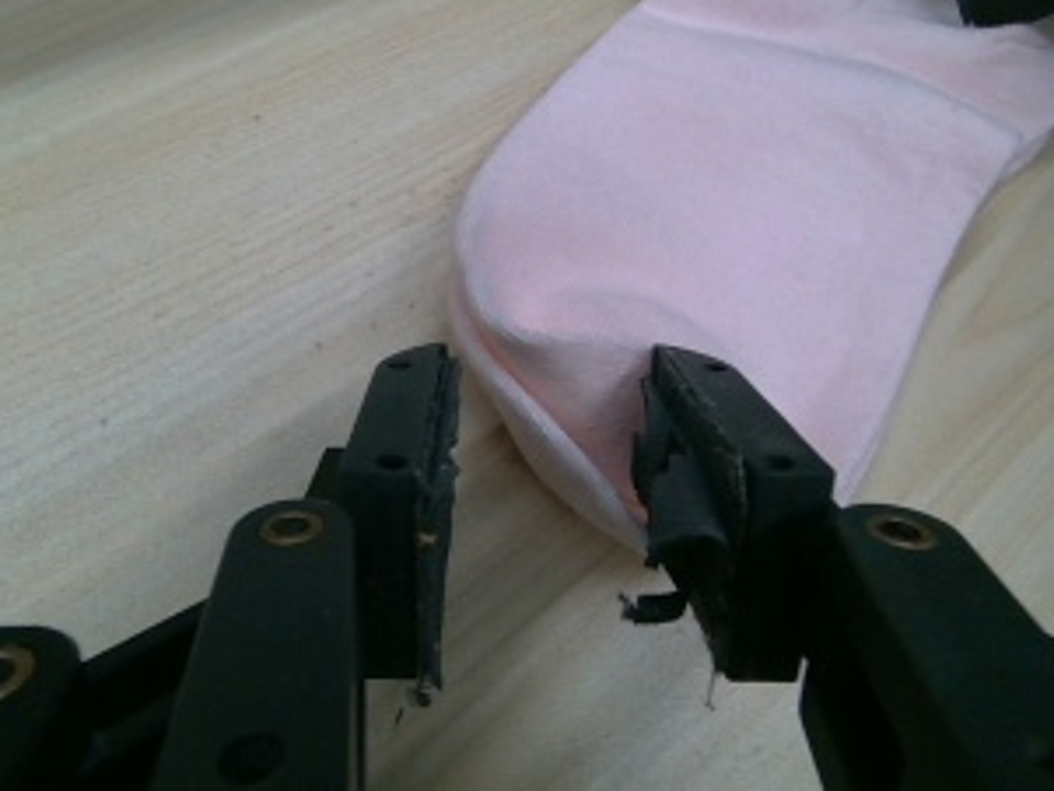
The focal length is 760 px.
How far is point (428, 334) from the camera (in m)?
0.126
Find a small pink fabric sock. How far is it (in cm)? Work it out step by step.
Position in the image: (733, 187)
Endpoints: (538, 106), (917, 324)
Size in pixels = sqrt((917 - 538)^2 + (324 - 106)^2) = 437 px
Actual size ≈ 8.3 cm
Distance = focal length * actual size / size in pixels = 760 * 8.3 / 437 = 14.4 cm
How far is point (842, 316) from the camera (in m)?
0.135
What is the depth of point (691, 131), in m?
0.151
